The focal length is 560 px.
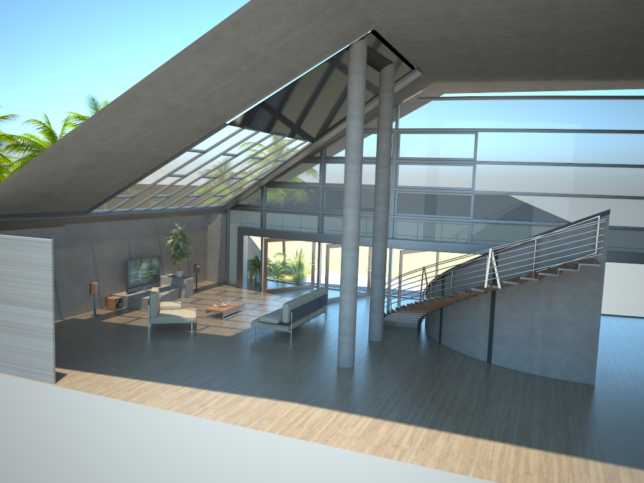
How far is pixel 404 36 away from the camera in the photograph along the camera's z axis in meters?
11.8

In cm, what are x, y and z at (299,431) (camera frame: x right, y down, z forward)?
(-37, 304, 893)

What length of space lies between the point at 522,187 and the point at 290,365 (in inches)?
360

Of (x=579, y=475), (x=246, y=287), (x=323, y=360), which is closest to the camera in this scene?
(x=579, y=475)

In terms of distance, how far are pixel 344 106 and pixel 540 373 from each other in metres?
8.35

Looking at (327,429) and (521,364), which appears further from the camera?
(521,364)

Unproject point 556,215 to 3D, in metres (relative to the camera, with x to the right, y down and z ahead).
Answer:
(6.94, -0.77, 16.52)

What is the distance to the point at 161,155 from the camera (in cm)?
1288

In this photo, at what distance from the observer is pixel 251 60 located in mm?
10238

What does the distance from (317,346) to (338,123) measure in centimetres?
680

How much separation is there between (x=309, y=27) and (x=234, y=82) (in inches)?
72.8

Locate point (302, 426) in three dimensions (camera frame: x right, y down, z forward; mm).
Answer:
(-313, 3027, 9114)

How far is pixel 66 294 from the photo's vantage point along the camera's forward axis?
50.9ft

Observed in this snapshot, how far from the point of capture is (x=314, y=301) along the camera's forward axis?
1547 centimetres

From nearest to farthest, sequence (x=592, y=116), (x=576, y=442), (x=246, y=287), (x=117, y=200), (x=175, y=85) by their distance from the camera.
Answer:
(x=576, y=442), (x=175, y=85), (x=117, y=200), (x=592, y=116), (x=246, y=287)

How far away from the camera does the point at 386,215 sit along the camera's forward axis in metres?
14.0

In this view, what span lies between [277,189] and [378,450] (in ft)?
41.7

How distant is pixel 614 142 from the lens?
16017 mm

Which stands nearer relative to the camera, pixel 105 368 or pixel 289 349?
pixel 105 368

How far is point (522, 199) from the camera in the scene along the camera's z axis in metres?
16.7

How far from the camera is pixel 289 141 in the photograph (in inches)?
635

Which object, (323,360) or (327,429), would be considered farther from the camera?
(323,360)

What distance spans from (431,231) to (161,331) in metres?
8.62
